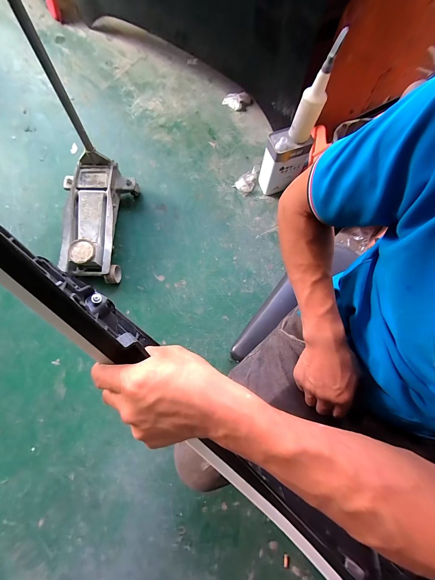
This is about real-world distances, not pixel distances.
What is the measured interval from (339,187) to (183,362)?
0.26 meters

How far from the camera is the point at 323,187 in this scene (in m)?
0.30

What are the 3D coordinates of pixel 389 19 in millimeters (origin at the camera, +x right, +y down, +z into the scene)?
(569, -896, 817)

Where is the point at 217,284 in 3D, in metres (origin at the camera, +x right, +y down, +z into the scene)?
(-0.001, -0.022, 1.088)

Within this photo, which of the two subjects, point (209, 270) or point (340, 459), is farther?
point (209, 270)

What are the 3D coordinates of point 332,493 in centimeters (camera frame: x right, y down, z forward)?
(9.1, 16.1, 19.5)

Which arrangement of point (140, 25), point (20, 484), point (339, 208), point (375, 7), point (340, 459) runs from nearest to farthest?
point (340, 459) < point (339, 208) < point (375, 7) < point (20, 484) < point (140, 25)

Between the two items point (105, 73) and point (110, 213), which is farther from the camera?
point (105, 73)

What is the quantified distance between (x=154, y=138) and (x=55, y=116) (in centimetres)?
51.5

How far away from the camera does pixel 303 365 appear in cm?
39.0

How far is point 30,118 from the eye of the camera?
1.30 m

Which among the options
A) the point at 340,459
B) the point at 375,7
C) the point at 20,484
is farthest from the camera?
the point at 20,484

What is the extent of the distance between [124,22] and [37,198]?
39.97 inches

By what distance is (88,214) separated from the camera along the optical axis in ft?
3.46

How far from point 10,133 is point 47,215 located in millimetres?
534

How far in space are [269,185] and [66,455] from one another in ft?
4.53

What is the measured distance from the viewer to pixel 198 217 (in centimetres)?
120.3

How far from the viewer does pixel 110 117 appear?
129.5cm

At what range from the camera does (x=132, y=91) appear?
138.0 cm

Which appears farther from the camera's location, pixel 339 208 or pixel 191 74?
pixel 191 74

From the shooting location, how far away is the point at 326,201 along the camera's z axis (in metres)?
0.30

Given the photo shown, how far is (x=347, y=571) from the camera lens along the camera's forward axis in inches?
10.92

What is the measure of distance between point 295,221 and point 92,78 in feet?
5.67
